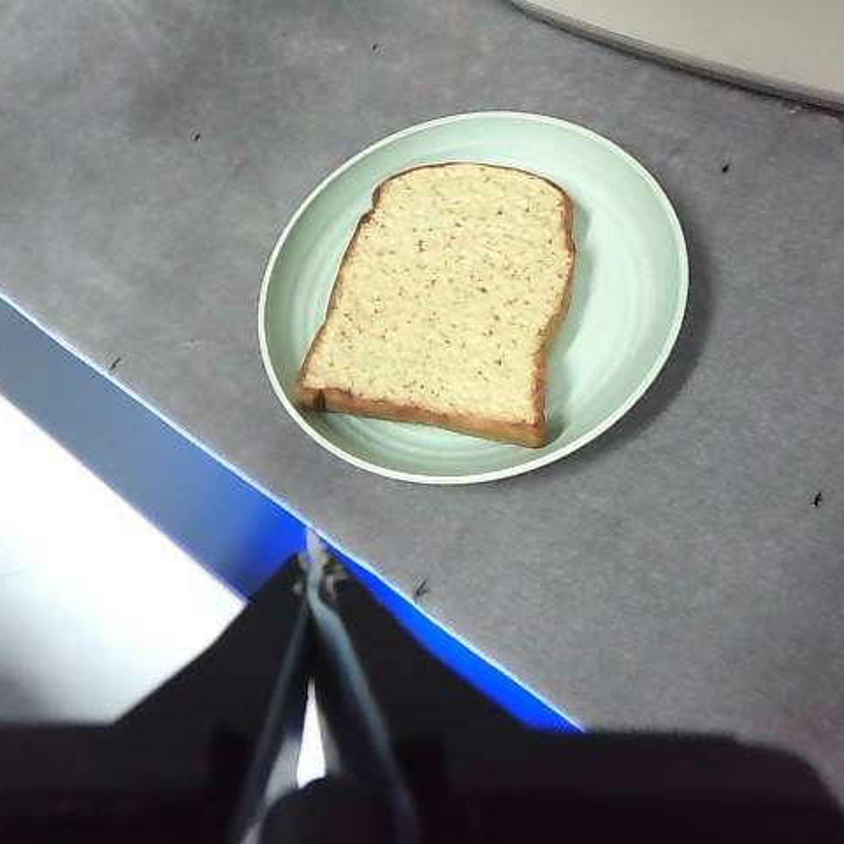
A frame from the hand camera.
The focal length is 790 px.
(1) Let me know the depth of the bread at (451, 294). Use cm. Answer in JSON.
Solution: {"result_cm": 37.5}
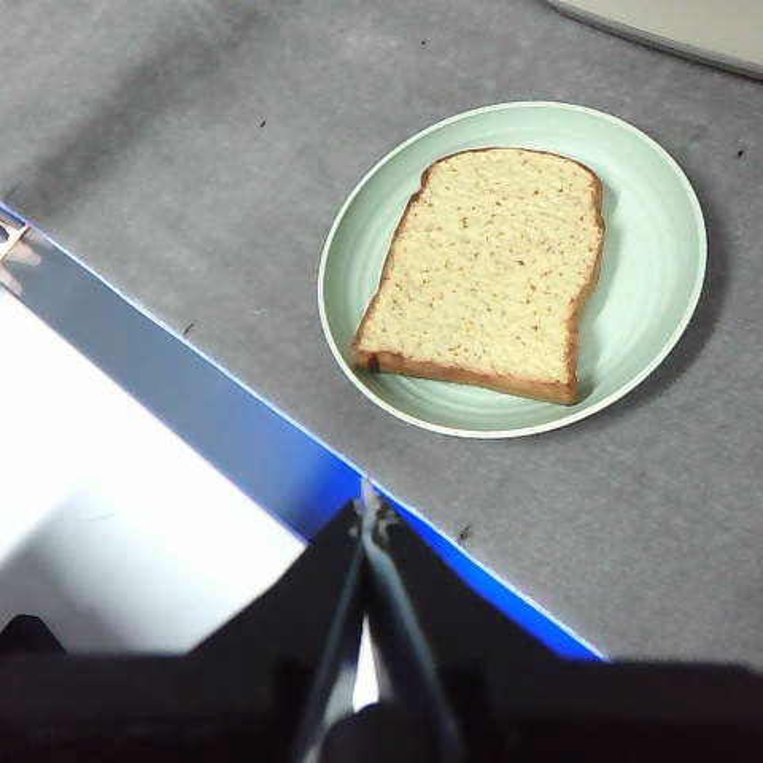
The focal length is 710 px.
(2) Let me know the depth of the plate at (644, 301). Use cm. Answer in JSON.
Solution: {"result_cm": 36.1}
